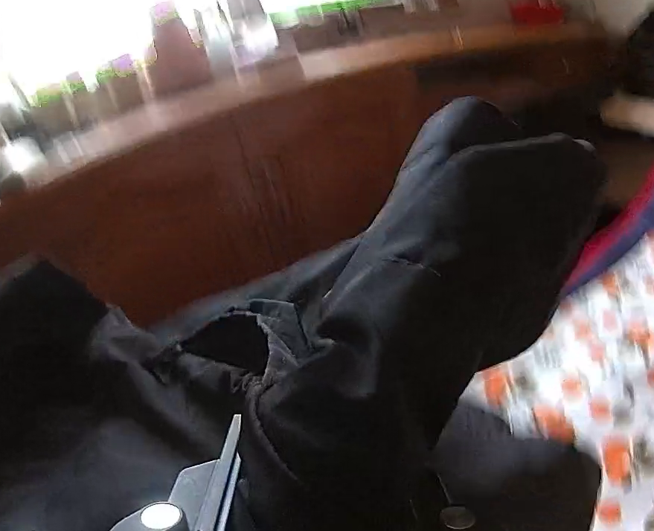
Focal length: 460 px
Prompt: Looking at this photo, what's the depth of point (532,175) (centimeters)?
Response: 10.1 cm.

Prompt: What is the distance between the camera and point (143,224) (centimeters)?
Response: 67.4 cm.

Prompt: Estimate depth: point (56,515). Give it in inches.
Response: 4.5 in.

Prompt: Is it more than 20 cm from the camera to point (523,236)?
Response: No.

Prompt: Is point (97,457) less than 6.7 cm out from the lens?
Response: No.

